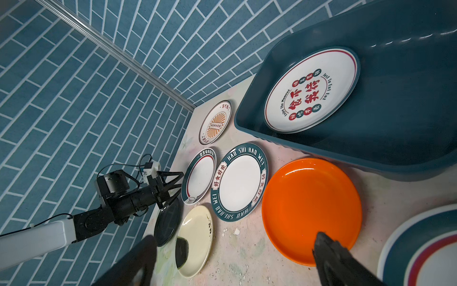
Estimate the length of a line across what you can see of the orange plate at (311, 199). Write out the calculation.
Actual span ≈ 14.8 cm
Opposite edges: (266, 231), (355, 188)
Span in pixels = sqrt((355 - 266)^2 + (231 - 188)^2) = 99 px
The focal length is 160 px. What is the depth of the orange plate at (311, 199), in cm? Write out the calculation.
Distance from the camera = focal length * actual span / span in pixels = 160 * 14.8 / 99 = 23.9 cm
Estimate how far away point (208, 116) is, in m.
0.670
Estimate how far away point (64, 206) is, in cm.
56.8
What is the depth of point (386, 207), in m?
0.201
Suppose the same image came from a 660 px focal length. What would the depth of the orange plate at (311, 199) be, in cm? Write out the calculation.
Distance from the camera = focal length * actual span / span in pixels = 660 * 14.8 / 99 = 98.7 cm
